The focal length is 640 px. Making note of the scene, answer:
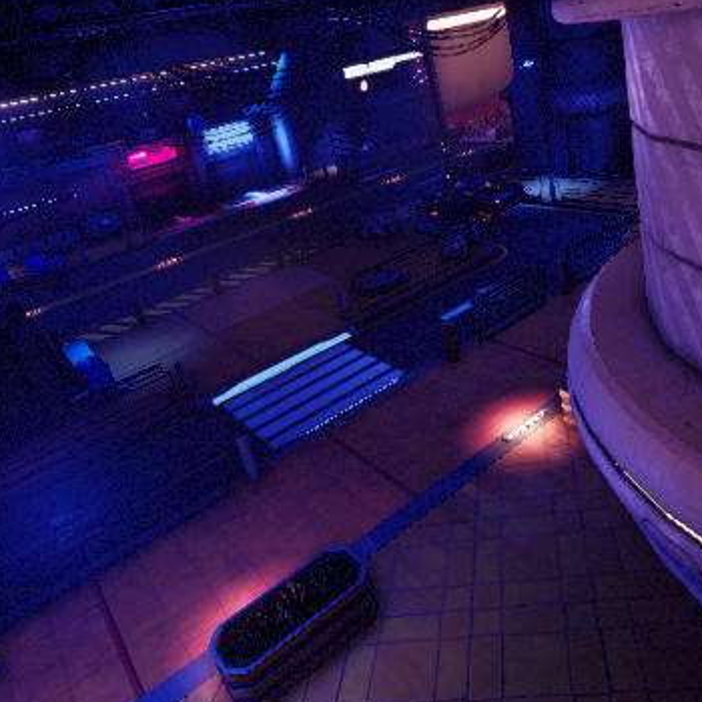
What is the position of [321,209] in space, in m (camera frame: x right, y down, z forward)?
(-1.46, -7.94, 35.16)

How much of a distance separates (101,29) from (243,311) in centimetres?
982

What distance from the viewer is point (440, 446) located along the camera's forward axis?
43.8ft

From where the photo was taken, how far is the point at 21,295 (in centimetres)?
3342

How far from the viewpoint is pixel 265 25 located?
22834 mm

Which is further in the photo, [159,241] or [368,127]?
[368,127]

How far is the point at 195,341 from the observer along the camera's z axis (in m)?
21.8

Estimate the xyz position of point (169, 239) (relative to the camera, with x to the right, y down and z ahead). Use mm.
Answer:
(-9867, -6467, 37049)

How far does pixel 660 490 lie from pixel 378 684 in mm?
5944

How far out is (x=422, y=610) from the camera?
32.9ft

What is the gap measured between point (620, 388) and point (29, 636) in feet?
35.7

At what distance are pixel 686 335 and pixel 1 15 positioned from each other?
1762 centimetres

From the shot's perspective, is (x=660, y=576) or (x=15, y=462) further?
(x=15, y=462)

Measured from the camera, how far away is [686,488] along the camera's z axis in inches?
175

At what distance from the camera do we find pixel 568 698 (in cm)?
822

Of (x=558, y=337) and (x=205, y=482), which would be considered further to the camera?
(x=558, y=337)

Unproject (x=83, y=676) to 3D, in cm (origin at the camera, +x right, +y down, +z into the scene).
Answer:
(-385, 471, 1099)

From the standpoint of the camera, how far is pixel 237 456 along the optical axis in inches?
611

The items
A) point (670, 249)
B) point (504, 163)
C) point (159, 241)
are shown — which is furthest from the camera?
point (159, 241)

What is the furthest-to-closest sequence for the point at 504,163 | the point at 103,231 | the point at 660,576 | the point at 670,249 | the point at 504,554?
the point at 103,231, the point at 504,163, the point at 504,554, the point at 660,576, the point at 670,249

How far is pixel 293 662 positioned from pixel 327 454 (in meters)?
5.22

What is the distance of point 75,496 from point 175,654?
6.35 meters

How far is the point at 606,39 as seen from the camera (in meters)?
26.1
